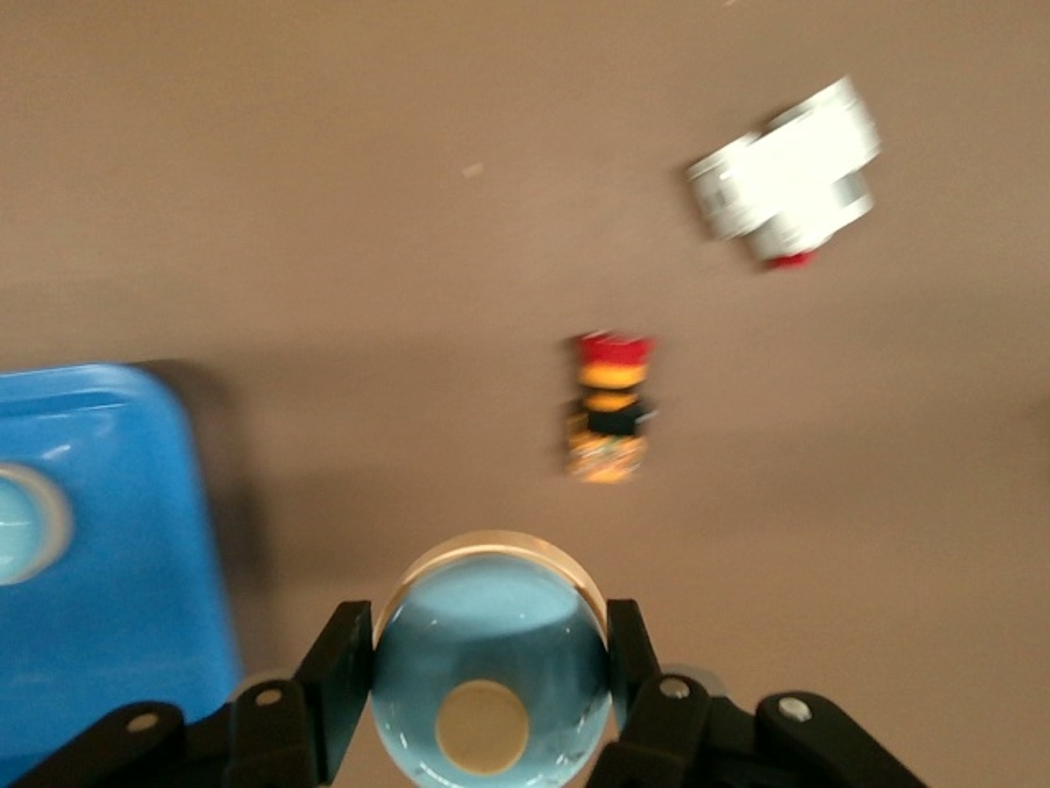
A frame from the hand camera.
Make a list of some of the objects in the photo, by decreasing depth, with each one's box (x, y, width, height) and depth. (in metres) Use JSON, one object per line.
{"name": "blue plastic tray", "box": [0, 364, 240, 421], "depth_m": 0.352}
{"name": "red yellow black toy", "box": [568, 332, 85, 151], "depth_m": 0.337}
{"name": "white plastic toy", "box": [687, 77, 192, 189], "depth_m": 0.321}

